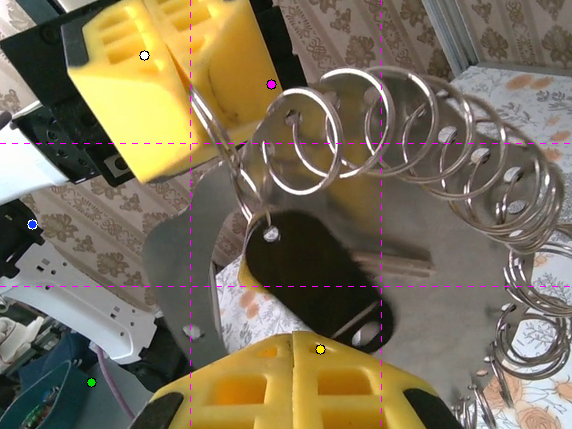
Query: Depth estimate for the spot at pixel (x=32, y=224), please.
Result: 0.402 m
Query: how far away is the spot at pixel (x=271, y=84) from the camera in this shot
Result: 0.096 m
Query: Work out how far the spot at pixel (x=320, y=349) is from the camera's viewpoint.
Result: 0.081 m
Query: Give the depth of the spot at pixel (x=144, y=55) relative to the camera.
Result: 0.085 m
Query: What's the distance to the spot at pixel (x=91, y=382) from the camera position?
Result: 0.818 m
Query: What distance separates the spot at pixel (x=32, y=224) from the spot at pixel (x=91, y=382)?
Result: 0.585 m
